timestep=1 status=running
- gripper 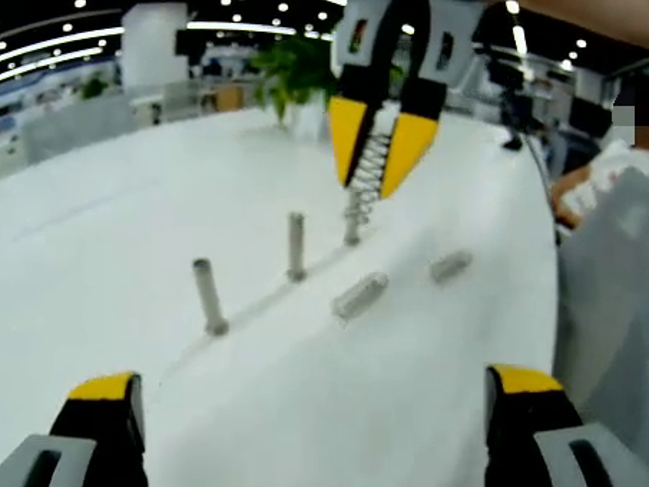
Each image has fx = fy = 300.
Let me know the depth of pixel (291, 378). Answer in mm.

The camera is 171 mm from pixel (291, 378).

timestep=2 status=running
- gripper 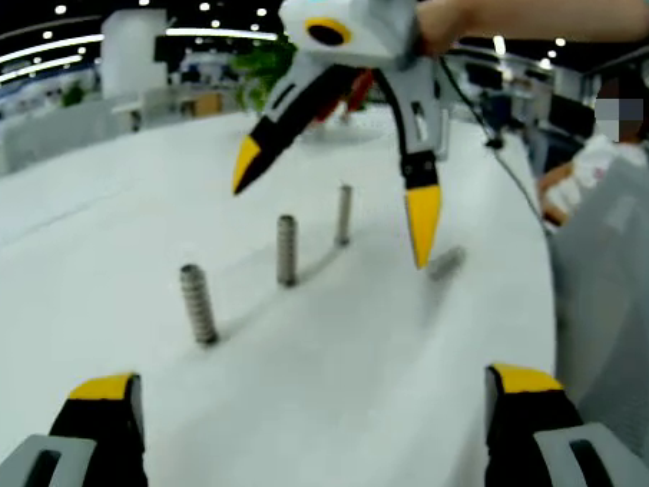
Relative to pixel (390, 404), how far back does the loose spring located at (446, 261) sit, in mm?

Around 113 mm, I think.

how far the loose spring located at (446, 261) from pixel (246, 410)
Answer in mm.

approx 209 mm

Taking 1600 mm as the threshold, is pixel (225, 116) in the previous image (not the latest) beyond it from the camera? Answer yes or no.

no

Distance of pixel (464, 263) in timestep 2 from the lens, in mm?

About 278 mm from the camera.

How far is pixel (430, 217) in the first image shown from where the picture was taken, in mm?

Pixel (430, 217) in the first image shown sits about 369 mm away.

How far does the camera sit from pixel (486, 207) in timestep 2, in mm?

Approximately 412 mm.

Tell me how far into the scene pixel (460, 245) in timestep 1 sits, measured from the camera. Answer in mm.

Looks like 313 mm.

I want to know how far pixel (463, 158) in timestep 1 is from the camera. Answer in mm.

654 mm, roughly.

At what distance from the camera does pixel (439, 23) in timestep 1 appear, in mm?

Maybe 124 mm.

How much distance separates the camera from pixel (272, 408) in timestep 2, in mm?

It's roughly 145 mm from the lens.

